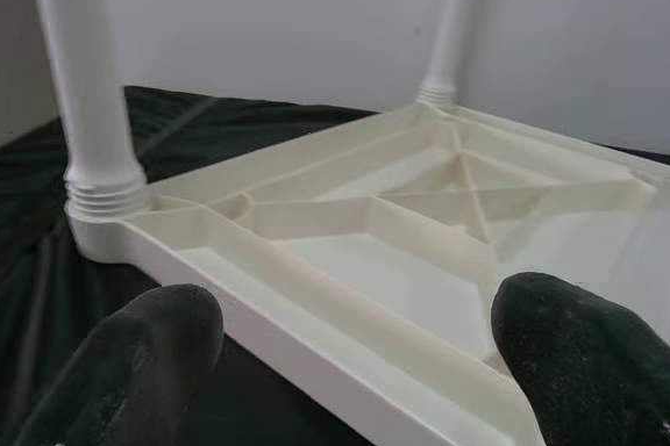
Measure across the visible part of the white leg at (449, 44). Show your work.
True size ≈ 3.5 cm
Edges: (435, 41), (463, 47)
Size in pixels = √((463 − 435)² + (47 − 41)²) = 29 px
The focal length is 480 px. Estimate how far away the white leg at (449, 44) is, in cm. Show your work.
Distance from the camera = focal length × true size / size in pixels = 480 × 3.5 / 29 = 57.9 cm
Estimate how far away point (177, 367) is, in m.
0.082
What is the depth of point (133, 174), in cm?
30.7
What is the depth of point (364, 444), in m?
0.214
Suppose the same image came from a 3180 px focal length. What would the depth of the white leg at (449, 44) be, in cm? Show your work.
Distance from the camera = focal length × true size / size in pixels = 3180 × 3.5 / 29 = 383.8 cm
